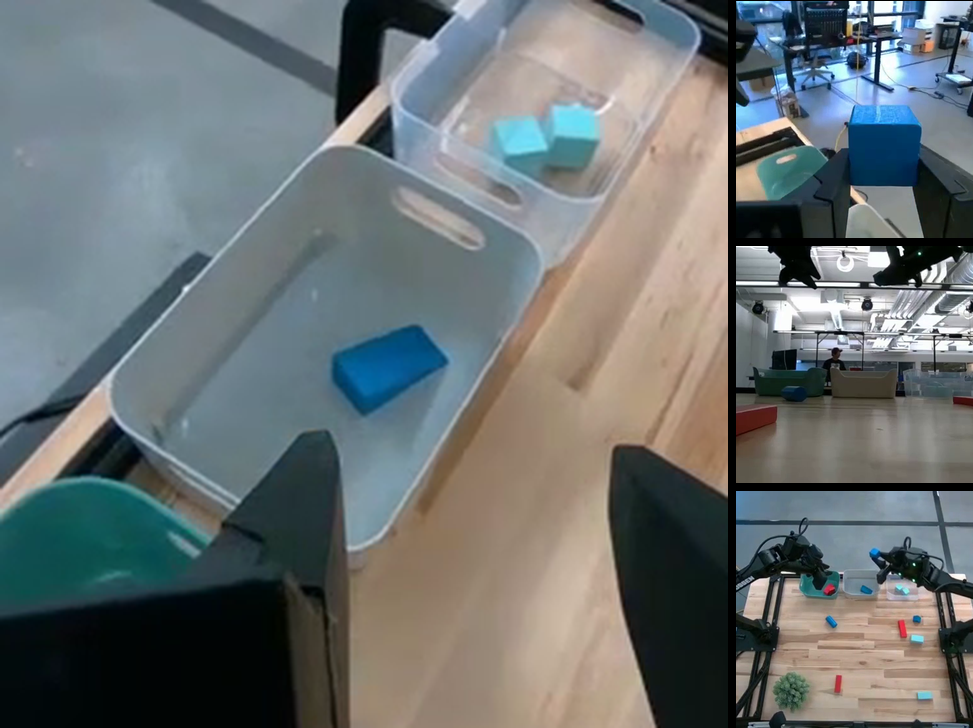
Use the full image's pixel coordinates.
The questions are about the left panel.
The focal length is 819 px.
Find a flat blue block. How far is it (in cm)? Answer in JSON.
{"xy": [386, 369], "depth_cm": 44.2}
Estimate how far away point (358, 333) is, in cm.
46.6
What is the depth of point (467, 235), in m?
0.458
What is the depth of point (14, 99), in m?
1.560
